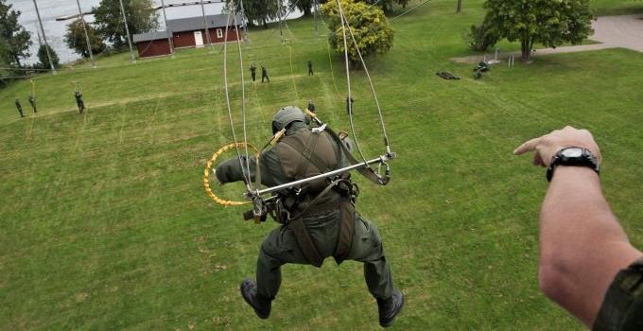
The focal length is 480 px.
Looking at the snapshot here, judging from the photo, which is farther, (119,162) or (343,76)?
(343,76)

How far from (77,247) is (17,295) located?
7.87ft

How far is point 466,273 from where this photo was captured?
12.0 meters

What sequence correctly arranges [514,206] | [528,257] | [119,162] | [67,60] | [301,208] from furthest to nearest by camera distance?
[67,60] → [119,162] → [514,206] → [528,257] → [301,208]

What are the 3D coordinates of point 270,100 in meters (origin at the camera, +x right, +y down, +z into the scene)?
(-2.90, -3.71, 27.61)

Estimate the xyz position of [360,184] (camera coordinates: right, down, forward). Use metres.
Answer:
(1.42, 0.70, 17.44)

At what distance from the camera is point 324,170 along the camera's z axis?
5.56m

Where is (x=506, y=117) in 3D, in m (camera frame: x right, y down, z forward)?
(8.69, -2.24, 22.64)

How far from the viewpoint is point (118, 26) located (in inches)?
2477

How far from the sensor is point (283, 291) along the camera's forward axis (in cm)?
1189

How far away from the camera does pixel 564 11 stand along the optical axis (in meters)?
29.1

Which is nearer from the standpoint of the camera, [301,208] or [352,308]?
[301,208]

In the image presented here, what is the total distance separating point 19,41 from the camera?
63.1m

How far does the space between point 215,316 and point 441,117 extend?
50.5 ft

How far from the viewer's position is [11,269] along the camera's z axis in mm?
13922

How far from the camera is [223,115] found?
26.1 m

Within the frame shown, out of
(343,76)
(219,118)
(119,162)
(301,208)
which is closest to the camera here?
(301,208)

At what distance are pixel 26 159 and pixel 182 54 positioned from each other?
95.0 ft

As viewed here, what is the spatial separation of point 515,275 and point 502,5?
75.1 ft

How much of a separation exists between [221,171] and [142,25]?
67.6 meters

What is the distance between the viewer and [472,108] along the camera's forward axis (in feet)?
78.2

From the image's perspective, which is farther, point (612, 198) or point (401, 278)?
point (612, 198)

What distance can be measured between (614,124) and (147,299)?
19850mm
